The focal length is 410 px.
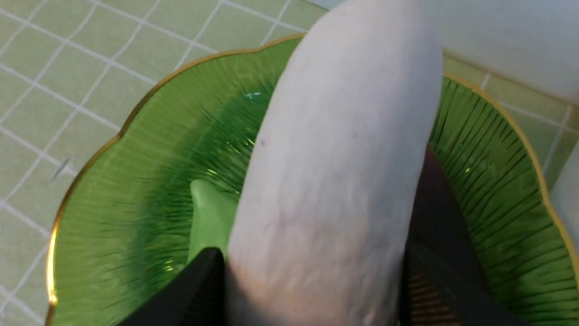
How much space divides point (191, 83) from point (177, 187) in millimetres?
59

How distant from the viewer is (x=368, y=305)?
9.2 cm

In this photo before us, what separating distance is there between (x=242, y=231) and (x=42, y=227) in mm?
219

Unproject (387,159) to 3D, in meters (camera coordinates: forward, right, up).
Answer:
(0.097, 0.023, 0.002)

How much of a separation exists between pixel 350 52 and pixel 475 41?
173mm

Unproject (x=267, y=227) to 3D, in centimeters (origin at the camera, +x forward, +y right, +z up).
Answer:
(9.4, -0.5, -1.4)

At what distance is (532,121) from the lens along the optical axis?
9.40 inches

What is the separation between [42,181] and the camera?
0.275 m

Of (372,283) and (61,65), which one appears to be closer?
(372,283)

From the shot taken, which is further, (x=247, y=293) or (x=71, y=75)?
(x=71, y=75)

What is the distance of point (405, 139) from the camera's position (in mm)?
100

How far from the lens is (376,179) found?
95 millimetres

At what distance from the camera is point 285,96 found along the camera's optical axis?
0.106 m

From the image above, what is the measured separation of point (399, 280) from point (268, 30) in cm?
22.5

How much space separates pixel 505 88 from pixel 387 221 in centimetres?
19.4

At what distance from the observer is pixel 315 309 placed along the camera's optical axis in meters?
0.089

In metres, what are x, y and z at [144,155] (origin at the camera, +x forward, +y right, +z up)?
(0.226, -0.080, 0.006)

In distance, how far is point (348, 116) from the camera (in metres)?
0.096

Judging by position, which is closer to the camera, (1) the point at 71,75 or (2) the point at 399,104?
(2) the point at 399,104

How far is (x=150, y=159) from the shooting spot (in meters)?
0.227

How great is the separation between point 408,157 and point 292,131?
2.9 cm
